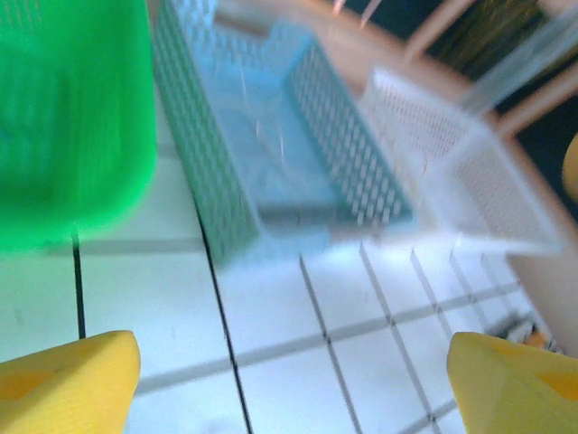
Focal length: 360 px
Keeping the blue basket at x=287, y=171 where it is, which way must the green basket at x=77, y=95 be moved to reach it, right or left? Answer in JSON.
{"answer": "right"}

With a forward move of 300 millimeters, do the fingertips end up beyond where they'd be level with the green basket at x=77, y=95? Answer in JSON.
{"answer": true}

To drag the blue basket at x=287, y=171 across to the green basket at x=77, y=95, does it go up or down in the image? Answer in JSON.
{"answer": "up"}

